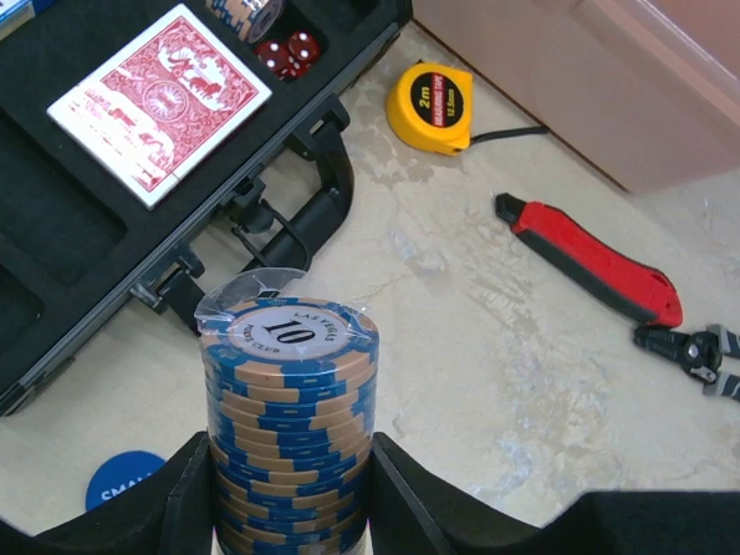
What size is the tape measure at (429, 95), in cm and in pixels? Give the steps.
True size ≈ 5.8 cm
Edge pixels: (426, 149), (432, 64)
Apparent size = sqrt((432 - 426)^2 + (149 - 64)^2) = 85 px
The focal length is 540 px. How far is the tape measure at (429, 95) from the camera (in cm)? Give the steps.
Distance from the camera = focal length * true size / apparent size = 540 * 5.8 / 85 = 36.8 cm
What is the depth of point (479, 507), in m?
0.083
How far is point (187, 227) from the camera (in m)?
0.264
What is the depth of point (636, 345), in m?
0.397
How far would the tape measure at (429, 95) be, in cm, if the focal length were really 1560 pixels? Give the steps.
Distance from the camera = focal length * true size / apparent size = 1560 * 5.8 / 85 = 106.4 cm
